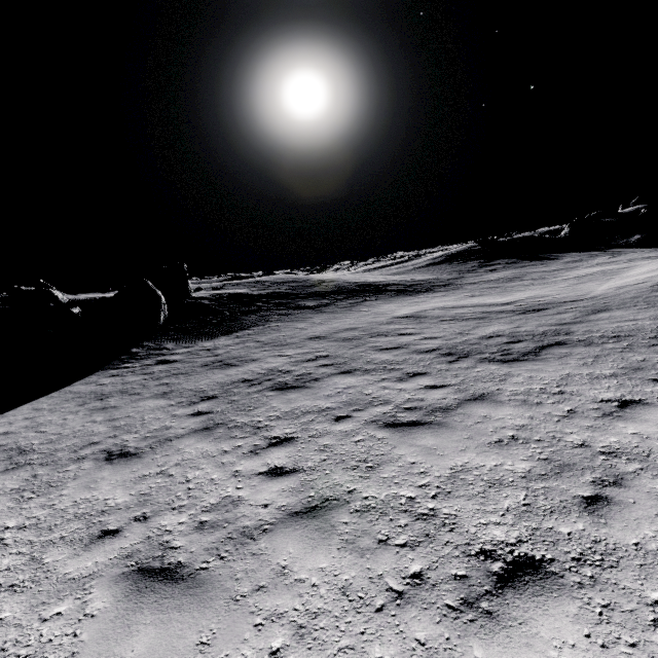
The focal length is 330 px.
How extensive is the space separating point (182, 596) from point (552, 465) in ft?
14.6

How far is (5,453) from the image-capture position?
304 inches

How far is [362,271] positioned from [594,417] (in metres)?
51.8

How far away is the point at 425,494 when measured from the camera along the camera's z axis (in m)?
4.04

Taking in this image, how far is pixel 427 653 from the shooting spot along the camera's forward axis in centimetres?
235

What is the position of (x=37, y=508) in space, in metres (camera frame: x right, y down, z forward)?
(-4.64, 2.86, 5.24)

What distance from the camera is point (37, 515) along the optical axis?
5.03 meters

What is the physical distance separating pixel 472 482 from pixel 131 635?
12.4 feet

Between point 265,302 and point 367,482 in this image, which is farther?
point 265,302

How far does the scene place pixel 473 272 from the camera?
2975cm

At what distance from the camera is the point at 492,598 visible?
105 inches

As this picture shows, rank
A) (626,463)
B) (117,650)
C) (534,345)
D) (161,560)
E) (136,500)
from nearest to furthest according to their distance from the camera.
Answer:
(117,650), (161,560), (626,463), (136,500), (534,345)

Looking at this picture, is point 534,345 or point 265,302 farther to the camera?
point 265,302

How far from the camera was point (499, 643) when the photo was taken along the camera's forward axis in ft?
7.69

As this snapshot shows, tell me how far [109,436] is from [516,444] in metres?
8.54

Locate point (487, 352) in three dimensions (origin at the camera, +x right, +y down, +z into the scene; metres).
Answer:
(4.60, 0.67, 9.52)

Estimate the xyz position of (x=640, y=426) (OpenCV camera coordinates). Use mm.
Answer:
(4416, 1380, 4672)

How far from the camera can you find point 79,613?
3.18 meters

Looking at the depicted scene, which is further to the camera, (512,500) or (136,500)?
(136,500)

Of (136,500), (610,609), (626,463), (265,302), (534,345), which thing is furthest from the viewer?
(265,302)

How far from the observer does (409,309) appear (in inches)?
706

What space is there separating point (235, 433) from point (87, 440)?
12.8 feet

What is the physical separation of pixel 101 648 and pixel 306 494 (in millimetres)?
2365
